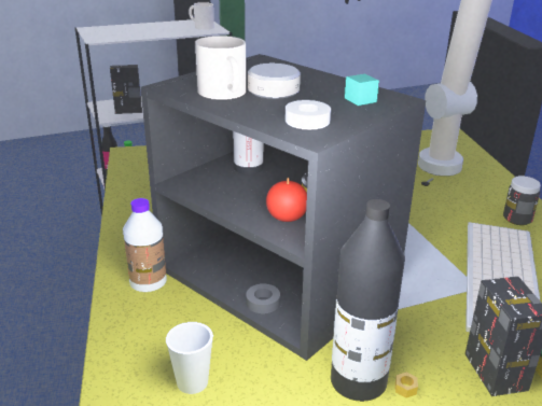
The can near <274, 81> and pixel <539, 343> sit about 0.56 meters from each other.
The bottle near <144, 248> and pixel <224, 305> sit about 0.17 meters from each other.
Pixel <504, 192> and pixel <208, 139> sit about 0.77 meters from each other.
